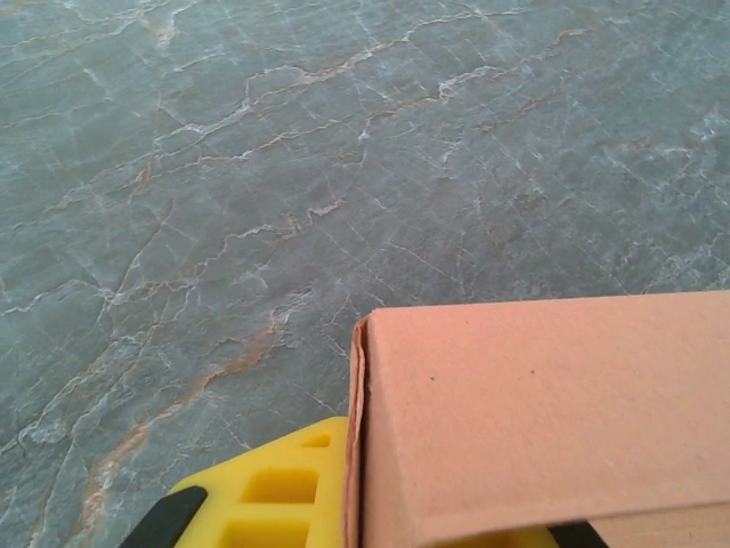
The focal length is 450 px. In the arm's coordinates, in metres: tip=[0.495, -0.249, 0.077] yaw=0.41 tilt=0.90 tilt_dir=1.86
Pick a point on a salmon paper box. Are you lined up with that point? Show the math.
Salmon paper box: at (503, 416)
Spot straight below the gripper: (365, 441)
Error right in the picture ≈ 0.012 m
Error up in the picture ≈ 0.000 m
Picture right, in the arm's axes = (cos(yaw), sin(yaw)) = (cos(0.41), sin(0.41)) = (0.917, 0.399)
Picture up, in the arm's axes = (-sin(yaw), cos(yaw)) = (-0.399, 0.917)
Move = error right × picture right + error up × picture up = 0.012 × (0.917, 0.399) + 0.000 × (-0.399, 0.917) = (0.011, 0.005) m
Goal = tip + move = (0.495, -0.249) + (0.011, 0.005) = (0.506, -0.244) m
Length of the move = √(0.011² + 0.005²) = 0.012 m
Lined up (within 0.02 m)? 0.012 < 0.02, so yes
